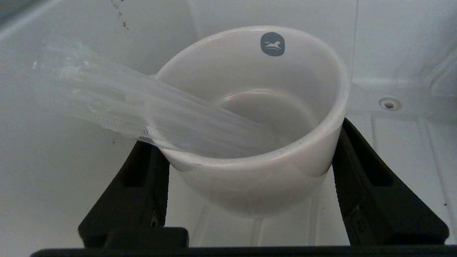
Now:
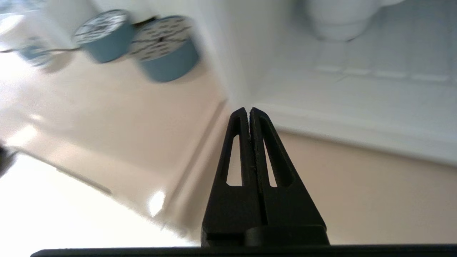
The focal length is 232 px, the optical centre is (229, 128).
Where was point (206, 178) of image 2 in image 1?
out of view
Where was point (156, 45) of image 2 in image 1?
out of view
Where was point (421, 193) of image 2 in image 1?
out of view
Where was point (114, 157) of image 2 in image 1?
out of view
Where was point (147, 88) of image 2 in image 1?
out of view
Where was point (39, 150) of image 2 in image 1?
out of view
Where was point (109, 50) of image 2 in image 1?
out of view
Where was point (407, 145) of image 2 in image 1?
out of view
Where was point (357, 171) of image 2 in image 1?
out of view
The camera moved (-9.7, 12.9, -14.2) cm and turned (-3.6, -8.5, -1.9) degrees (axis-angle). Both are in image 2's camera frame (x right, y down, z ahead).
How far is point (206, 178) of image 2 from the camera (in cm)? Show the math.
Same point in image 1: out of view, so can't triangulate
Depth by eye ≈ 27.6 cm
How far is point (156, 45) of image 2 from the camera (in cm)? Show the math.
Same point in image 1: out of view, so can't triangulate
Depth by eye ≈ 41.0 cm
